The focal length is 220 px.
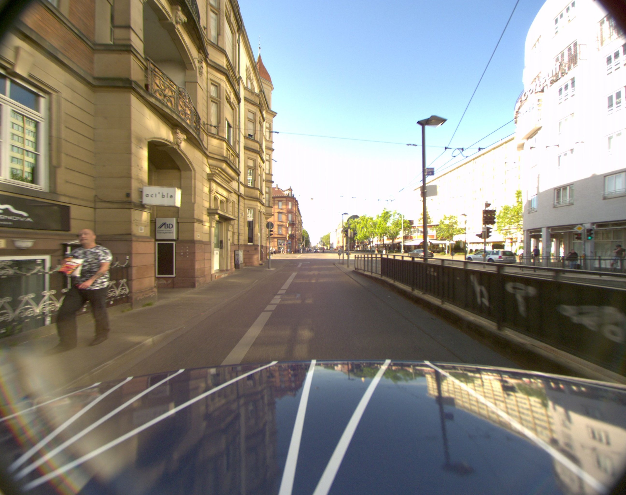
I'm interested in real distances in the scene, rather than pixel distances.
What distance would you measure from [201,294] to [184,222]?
110 inches

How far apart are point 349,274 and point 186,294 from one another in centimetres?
905

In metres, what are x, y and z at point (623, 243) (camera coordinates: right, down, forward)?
(22.78, -0.52, 16.21)

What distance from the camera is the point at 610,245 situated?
17.2 m

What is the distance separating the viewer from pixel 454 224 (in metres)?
53.8

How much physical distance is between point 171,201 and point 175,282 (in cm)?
402

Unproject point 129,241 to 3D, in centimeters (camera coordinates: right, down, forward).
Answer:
(-461, -22, 547)

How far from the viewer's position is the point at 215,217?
9.76 m

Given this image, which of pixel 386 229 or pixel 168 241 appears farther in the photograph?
pixel 386 229

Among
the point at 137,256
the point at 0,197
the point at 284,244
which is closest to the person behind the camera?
the point at 0,197

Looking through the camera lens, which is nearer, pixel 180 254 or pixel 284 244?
pixel 180 254

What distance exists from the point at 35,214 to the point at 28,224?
0.23 m

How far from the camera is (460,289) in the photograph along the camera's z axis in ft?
12.6

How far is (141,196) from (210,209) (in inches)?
159

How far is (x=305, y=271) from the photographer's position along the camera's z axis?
15.9 meters

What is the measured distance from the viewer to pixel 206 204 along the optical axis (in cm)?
947

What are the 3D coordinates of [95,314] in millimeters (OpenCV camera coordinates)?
(-3292, 963, 3312)

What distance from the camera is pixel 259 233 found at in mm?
19792

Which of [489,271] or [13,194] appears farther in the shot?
[489,271]

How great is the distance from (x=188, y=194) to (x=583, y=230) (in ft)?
83.4

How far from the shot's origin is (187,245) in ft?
27.4

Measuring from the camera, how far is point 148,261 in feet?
19.7

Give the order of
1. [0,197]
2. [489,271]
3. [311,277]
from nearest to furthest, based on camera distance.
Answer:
1. [0,197]
2. [311,277]
3. [489,271]
